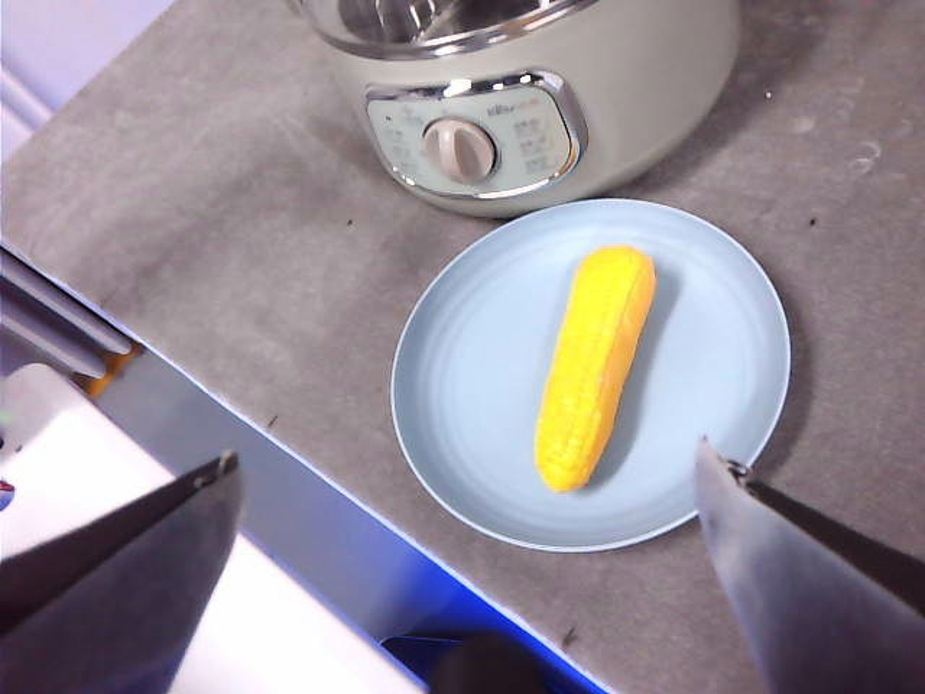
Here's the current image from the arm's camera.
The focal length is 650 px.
Q1. Lateral avoidance of the corn at (612, 295): which direction should the gripper move?
[A] left
[B] right
A1. [A]

Q2. Would a leftward move of the gripper carry it away from the plate at (711, 367)?
[A] No
[B] Yes
A2. [B]

Q3. Does 13 centimetres of forward motion undershoot the corn at (612, 295), in terms of where the gripper's fingertips end up?
[A] No
[B] Yes
A3. [B]

